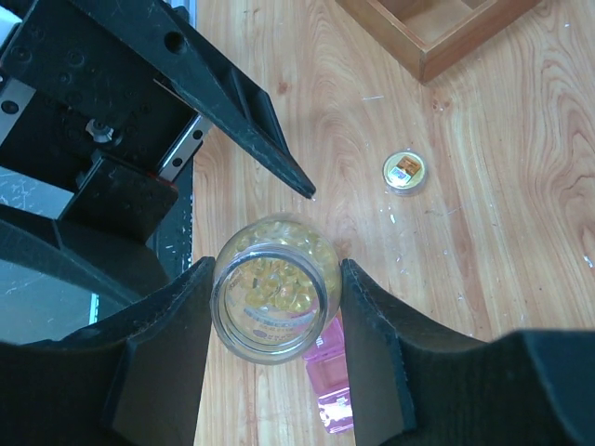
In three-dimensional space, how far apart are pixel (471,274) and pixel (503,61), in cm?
approximately 20.9cm
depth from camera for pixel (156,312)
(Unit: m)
approximately 0.090m
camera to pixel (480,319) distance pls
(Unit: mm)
approximately 290mm
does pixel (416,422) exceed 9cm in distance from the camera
nope
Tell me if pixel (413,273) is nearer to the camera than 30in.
yep
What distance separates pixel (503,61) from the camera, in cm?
approximately 34.3cm
